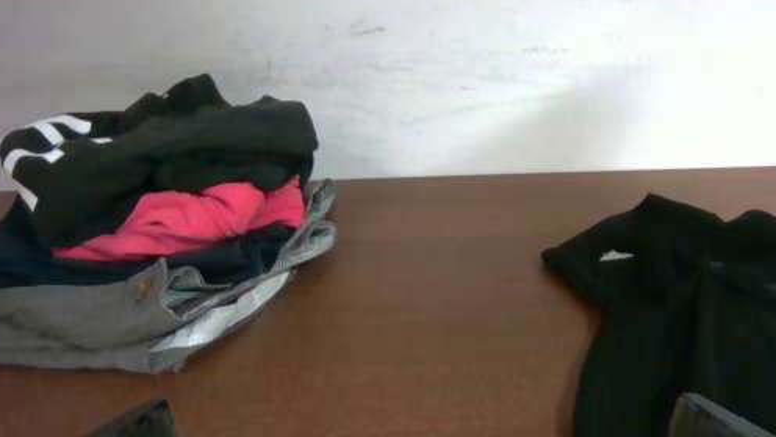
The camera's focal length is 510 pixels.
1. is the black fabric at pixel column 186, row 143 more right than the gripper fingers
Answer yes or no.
no
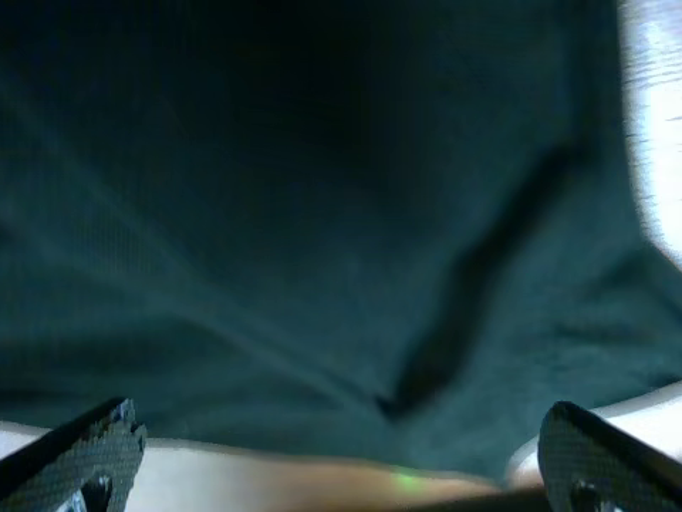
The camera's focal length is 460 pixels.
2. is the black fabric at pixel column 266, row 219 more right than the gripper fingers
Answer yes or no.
no
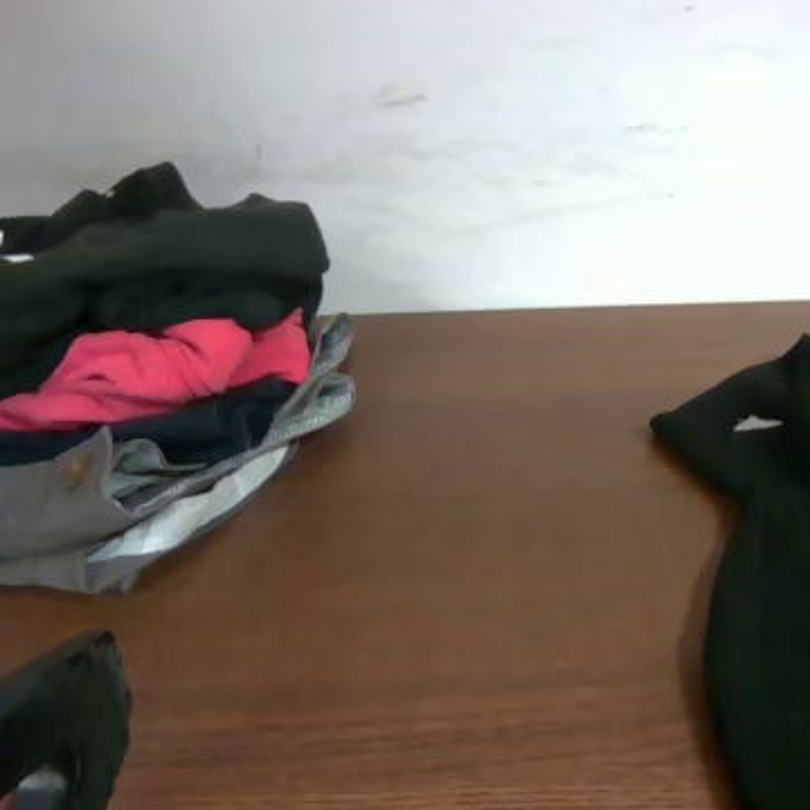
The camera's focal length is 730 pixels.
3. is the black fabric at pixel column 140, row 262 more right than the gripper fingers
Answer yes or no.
no
